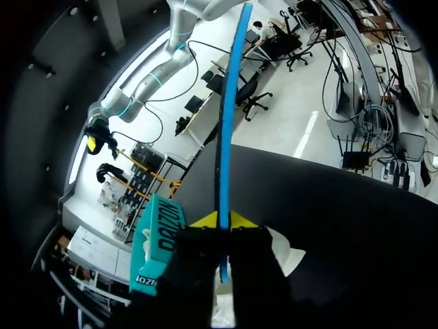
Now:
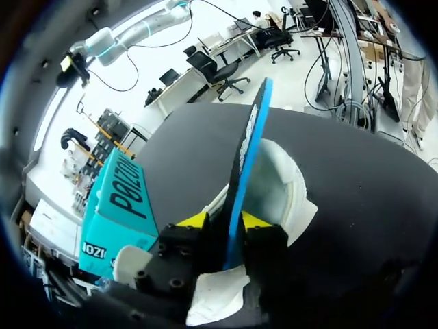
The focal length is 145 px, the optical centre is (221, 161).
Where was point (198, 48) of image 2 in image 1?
[214, 71]
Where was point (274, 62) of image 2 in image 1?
[291, 70]
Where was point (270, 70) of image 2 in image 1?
[289, 79]
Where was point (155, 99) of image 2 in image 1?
[184, 128]
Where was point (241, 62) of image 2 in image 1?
[260, 74]
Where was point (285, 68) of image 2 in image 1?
[302, 73]
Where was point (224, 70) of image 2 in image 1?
[245, 90]
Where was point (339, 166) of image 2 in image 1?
[336, 223]
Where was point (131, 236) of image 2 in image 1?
hidden
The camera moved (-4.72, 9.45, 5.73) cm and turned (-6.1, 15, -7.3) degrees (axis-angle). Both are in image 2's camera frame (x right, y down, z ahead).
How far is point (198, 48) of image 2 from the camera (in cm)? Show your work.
Same point in image 1: (214, 71)
Lens distortion: too large to triangulate
Depth by eye ≈ 240.7 cm
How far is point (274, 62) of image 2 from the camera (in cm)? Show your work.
Same point in image 1: (291, 70)
Lens distortion: too large to triangulate
Depth by eye ≈ 221.7 cm
